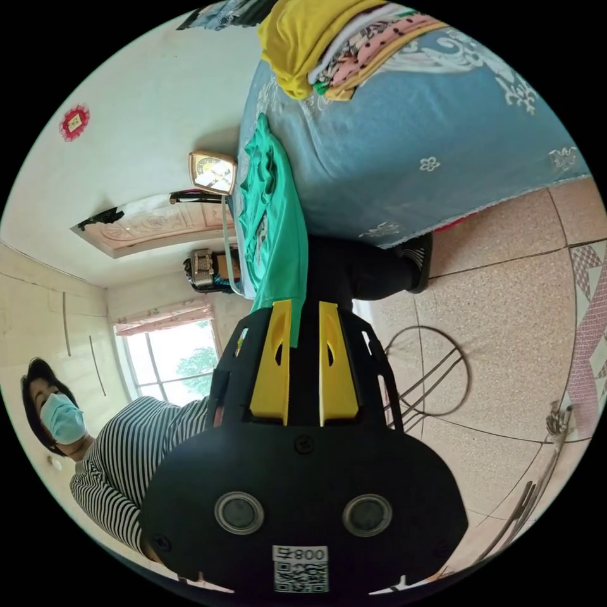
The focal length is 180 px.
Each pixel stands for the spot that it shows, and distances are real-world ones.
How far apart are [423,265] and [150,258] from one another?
3.295m

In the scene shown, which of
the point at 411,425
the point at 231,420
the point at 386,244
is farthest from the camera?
the point at 411,425

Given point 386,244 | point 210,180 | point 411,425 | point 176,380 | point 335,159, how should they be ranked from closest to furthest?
point 335,159 < point 386,244 < point 411,425 < point 210,180 < point 176,380

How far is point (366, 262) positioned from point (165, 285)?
366.7 cm

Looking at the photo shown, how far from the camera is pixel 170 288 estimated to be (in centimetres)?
278.1

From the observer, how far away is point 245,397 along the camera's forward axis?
0.202ft

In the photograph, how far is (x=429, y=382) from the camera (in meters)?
0.690

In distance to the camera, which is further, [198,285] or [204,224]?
[198,285]

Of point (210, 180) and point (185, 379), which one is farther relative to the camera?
point (185, 379)

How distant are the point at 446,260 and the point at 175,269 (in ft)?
12.392

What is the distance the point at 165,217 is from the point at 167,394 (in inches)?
135.53

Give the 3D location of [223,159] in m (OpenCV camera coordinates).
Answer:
(-0.552, -0.984, 0.855)

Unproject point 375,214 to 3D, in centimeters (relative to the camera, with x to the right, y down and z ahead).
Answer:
(12.5, -17.0, 28.3)

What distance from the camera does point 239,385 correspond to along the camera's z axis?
66 mm

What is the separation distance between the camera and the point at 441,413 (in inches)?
24.68

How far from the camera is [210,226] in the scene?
202.8 cm

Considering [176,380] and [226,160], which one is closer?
[226,160]

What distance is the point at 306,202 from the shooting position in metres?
0.278

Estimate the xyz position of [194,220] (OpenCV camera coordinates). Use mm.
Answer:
(-1383, -1072, 1779)

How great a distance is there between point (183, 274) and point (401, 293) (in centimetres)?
356.2

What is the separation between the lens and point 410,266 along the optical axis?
576mm

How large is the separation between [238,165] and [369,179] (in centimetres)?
115.2

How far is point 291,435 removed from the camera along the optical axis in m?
0.047
